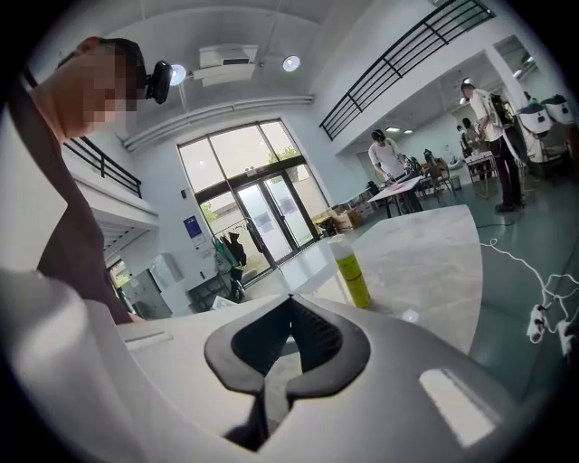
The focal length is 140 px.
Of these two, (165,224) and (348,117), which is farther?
(348,117)

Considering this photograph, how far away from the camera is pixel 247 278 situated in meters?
3.355

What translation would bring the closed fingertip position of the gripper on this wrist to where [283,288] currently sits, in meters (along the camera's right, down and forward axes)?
(-0.141, 1.070, 2.352)

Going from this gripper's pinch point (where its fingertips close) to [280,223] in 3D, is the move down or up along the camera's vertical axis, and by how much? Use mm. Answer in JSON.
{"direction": "up", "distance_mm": 189}

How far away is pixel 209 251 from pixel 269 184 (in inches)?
94.16

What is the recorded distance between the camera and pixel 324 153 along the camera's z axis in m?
4.323

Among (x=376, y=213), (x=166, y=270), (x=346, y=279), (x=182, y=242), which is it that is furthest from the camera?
(x=376, y=213)

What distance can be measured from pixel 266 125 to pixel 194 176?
9.615 feet

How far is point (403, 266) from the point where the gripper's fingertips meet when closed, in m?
0.531

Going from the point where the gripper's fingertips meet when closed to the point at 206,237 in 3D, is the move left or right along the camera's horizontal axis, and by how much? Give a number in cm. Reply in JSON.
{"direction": "left", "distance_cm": 193.0}

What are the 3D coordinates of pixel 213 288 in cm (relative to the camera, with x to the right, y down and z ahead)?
(-178.2, 138.9, 275.5)

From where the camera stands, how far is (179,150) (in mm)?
2934

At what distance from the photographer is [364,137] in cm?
399.8

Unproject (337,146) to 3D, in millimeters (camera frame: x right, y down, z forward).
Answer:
(1625, -2864, 4242)

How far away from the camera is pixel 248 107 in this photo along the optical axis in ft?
10.709

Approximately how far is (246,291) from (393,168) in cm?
399.7

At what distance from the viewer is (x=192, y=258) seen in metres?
2.650

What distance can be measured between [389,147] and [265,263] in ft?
12.313

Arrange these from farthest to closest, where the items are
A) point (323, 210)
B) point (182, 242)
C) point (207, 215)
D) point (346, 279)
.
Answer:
point (323, 210), point (207, 215), point (182, 242), point (346, 279)

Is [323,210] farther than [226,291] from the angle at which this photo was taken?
Yes

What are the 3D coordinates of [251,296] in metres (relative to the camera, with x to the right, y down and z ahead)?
(-0.869, 1.457, 2.709)

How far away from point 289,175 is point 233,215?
2043 mm

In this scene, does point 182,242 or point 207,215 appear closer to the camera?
point 182,242

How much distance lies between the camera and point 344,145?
13.176 feet

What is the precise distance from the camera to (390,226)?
0.786m

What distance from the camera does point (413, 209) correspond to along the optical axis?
1.855 m

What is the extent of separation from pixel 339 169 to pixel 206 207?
4.370 metres
